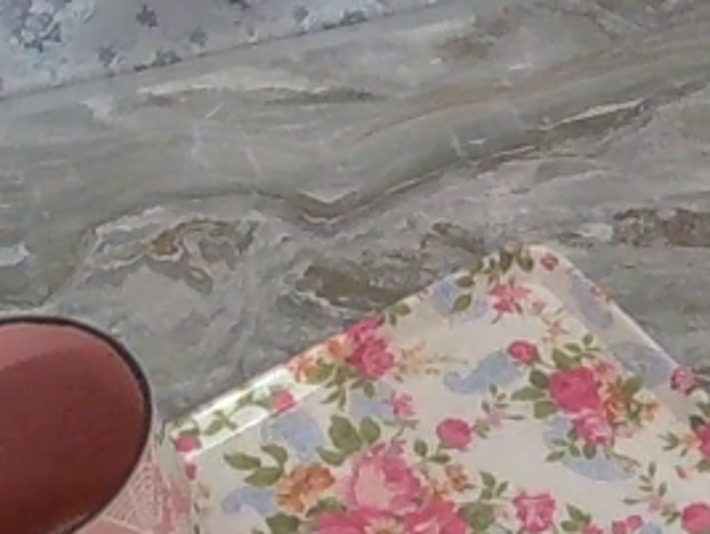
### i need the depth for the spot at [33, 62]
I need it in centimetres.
Maybe 62.9 centimetres.

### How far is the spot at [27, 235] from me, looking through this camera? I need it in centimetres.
About 54.0 centimetres.

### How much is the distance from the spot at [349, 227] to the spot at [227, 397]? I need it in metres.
That's roughly 0.124 metres.

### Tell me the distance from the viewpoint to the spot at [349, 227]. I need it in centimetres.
52.9 centimetres.

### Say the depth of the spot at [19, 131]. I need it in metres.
The camera is 0.594 metres from the spot at [19, 131].

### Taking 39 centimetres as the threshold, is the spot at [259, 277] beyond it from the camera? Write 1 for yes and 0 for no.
1

